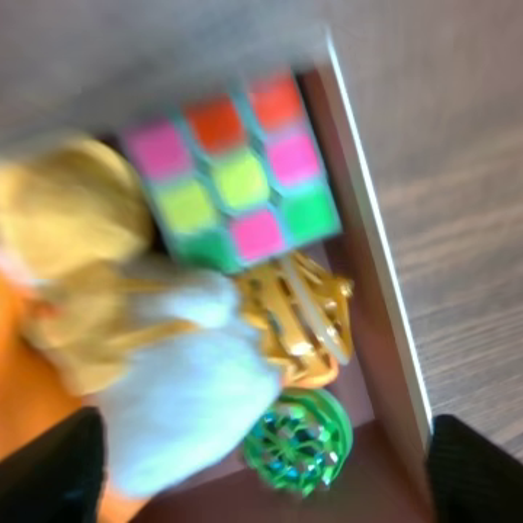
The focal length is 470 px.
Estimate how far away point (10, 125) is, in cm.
19.0
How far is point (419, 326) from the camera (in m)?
0.246
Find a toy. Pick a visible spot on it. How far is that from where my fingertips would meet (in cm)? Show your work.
Where the fingertips would meet: pixel (264, 430), depth: about 9.5 cm
Toy: pixel (227, 160), depth: about 14.9 cm
Forward = object depth - fingertip depth = 14.9 - 9.5 = 5.4 cm
Right of the fingertips: about -1.2 cm
Down from the fingertips: about -6.6 cm
Distance = sqrt(forward^2 + right^2 + down^2) = sqrt(5.4^2 + (-1.2)^2 + (-6.6)^2) = 8.6 cm
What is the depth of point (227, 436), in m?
0.170
